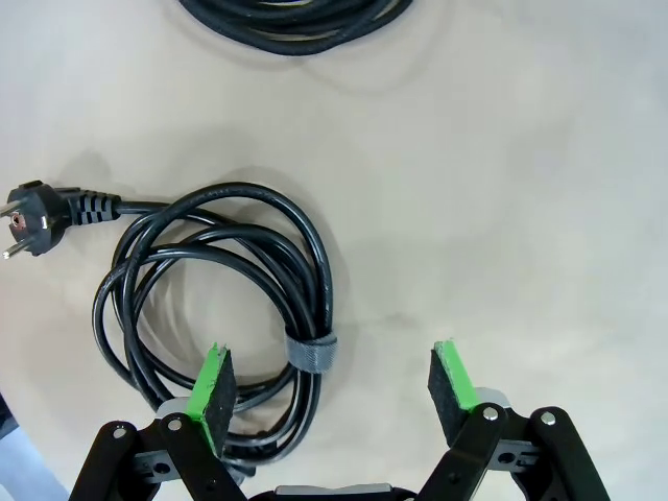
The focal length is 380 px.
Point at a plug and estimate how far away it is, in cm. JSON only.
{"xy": [37, 214], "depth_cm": 13.4}
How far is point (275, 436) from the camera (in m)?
0.166
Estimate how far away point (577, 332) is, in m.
0.164
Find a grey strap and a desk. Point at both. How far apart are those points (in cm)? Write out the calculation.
Grey strap: pixel (314, 354), depth ≈ 14.8 cm
Desk: pixel (501, 209), depth ≈ 15.2 cm
Difference in the image plane ≈ 10.0 cm
Depth difference = 15.2 - 14.8 = 0.4 cm
Distance = √(difference in the image plane² + depth difference²) = √(10.0² + 0.4²) = 10.0 cm
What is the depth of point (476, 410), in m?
0.097
